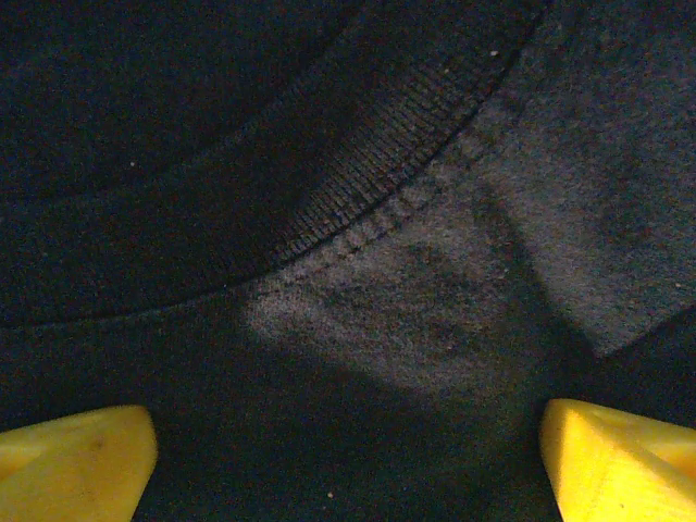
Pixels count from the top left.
range the black garment at x=381, y=326 to the spot at pixel x=198, y=505 (centimetres): 6.0
range the spot at pixel x=272, y=295 to the spot at pixel x=422, y=461 (centimetres): 5.2
range the spot at pixel x=273, y=34 to the spot at pixel x=323, y=45 (centimetres): 0.9
